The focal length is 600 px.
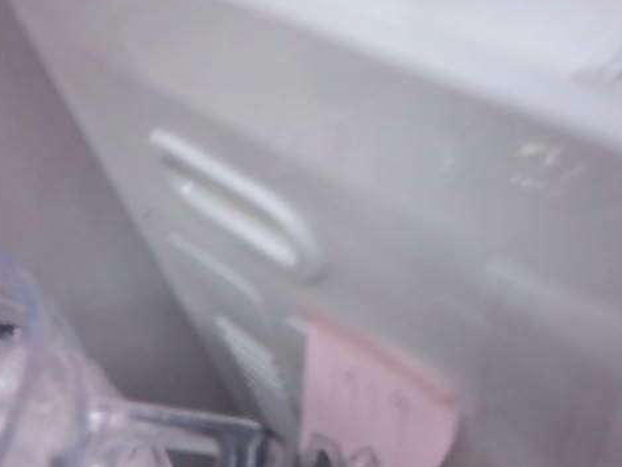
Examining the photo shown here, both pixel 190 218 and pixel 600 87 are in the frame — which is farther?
pixel 190 218

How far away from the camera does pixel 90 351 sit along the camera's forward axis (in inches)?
16.28

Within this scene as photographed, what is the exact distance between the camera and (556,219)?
0.11 meters

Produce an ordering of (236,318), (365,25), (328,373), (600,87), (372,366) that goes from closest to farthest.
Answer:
(600,87)
(365,25)
(372,366)
(328,373)
(236,318)

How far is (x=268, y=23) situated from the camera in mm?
132

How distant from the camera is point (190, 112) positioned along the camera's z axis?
0.20 m

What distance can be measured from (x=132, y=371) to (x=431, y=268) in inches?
13.76

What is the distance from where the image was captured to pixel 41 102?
12.14 inches

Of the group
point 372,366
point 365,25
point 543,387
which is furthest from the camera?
point 372,366

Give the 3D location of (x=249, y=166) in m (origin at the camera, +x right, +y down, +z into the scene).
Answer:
(-0.019, -0.021, 0.190)

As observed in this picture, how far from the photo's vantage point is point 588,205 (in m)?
0.10

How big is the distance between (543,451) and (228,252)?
0.15 metres

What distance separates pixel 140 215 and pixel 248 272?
94 mm

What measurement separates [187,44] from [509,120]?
0.10 metres

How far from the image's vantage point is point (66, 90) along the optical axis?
0.901 ft

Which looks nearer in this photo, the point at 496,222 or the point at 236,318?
the point at 496,222

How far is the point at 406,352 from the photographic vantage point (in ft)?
0.65

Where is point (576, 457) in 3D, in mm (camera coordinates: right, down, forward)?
(72, 60, 159)

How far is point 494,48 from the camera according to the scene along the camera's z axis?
0.10m

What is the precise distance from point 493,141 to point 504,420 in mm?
105

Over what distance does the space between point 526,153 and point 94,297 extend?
343mm

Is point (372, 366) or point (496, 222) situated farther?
point (372, 366)

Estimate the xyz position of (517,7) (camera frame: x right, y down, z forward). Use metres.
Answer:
(0.039, -0.043, 0.111)
